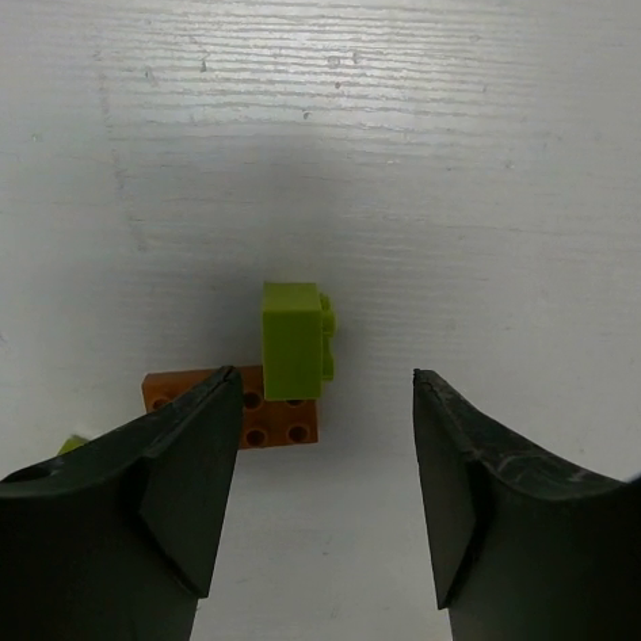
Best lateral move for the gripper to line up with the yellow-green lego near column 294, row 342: left.
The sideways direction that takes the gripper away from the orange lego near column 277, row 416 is right.
